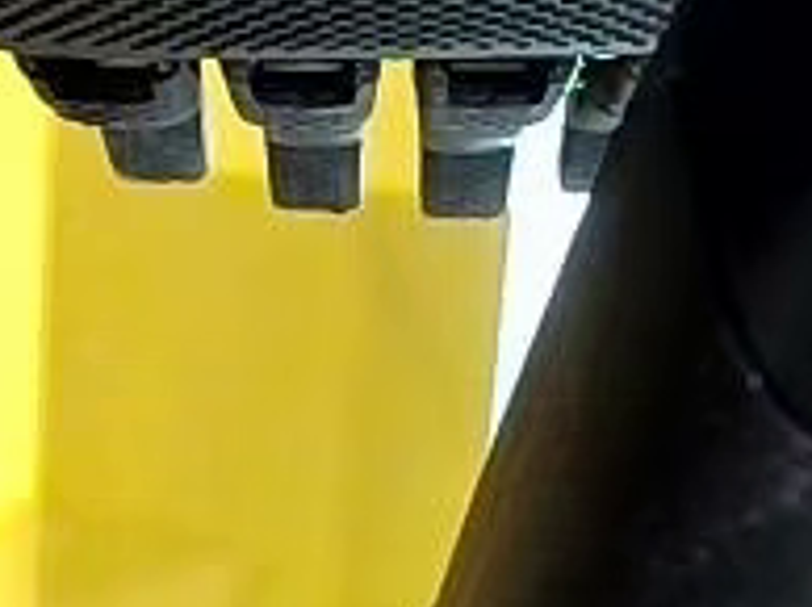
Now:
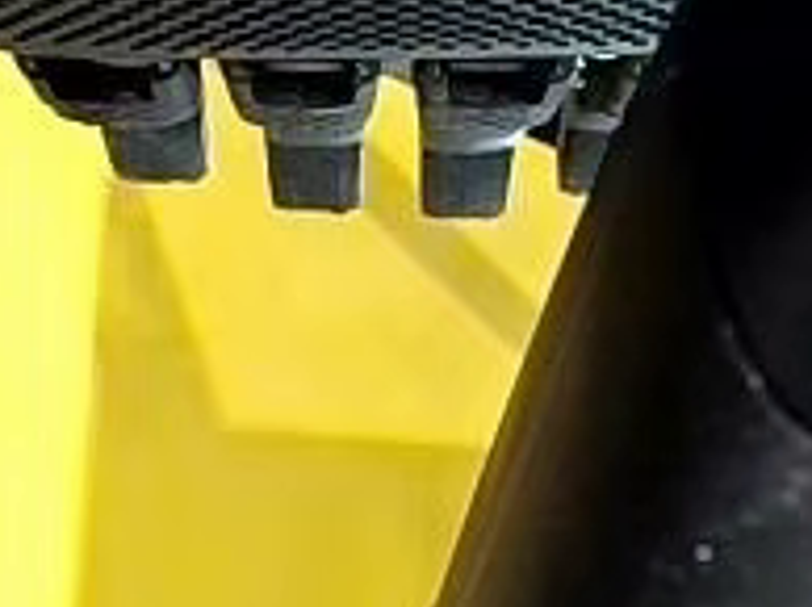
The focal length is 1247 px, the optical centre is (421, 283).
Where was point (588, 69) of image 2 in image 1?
on the gripper
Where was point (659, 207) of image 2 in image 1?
on the gripper
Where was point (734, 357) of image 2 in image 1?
on the gripper
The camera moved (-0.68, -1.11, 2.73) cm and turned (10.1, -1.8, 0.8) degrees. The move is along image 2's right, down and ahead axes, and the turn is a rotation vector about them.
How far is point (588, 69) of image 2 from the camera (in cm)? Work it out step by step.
Same point in image 1: it moves with the camera, so can't triangulate
Estimated depth ≈ 14.2 cm
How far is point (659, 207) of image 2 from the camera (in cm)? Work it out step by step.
Same point in image 1: it moves with the camera, so can't triangulate
Estimated depth ≈ 6.5 cm
